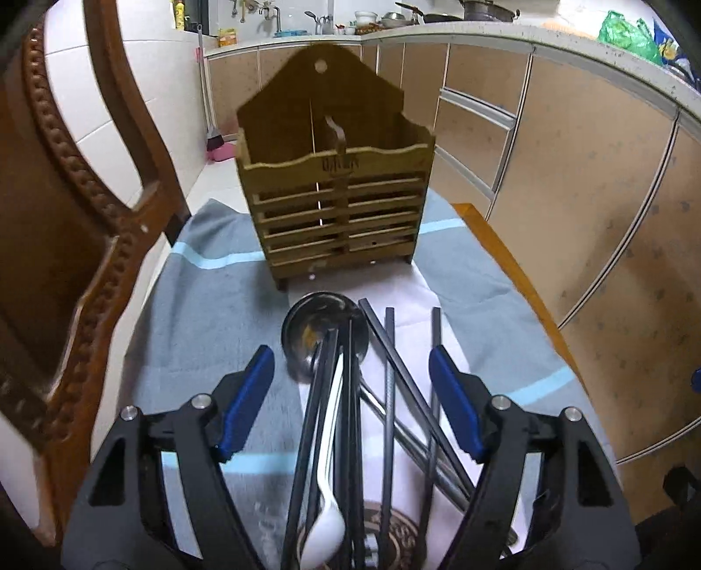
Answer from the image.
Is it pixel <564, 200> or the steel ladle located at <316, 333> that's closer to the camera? The steel ladle located at <316, 333>.
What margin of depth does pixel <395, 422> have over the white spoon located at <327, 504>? 3.9 cm.
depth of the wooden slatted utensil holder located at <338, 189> 17.1 cm.
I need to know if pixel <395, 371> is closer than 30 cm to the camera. Yes.
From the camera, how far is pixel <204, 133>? 138.7 cm.
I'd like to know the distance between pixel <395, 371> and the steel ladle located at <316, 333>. 7.0 cm.
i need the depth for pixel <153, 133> 19.0 cm.
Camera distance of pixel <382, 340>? 19.8 cm.
